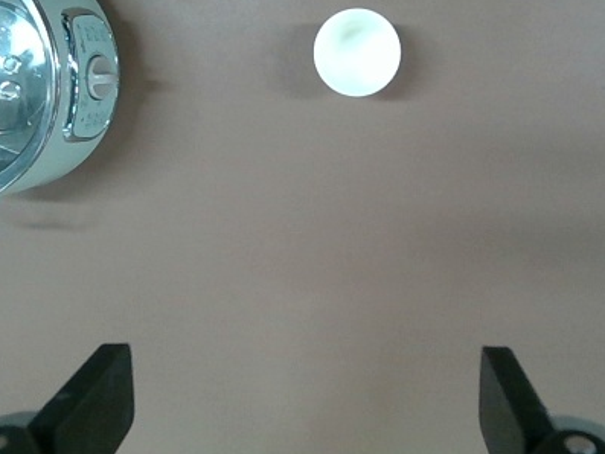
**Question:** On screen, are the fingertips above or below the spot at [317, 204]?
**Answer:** In the image, the fingertips are below the spot at [317, 204].

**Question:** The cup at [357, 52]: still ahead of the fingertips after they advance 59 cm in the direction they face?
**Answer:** No

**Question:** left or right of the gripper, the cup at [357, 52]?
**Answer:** Confirmed: right.

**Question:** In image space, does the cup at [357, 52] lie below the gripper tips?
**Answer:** No.

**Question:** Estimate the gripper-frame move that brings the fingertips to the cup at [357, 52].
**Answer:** Go 2.2 cm to the right, 12.2 cm up and 38.2 cm forward.

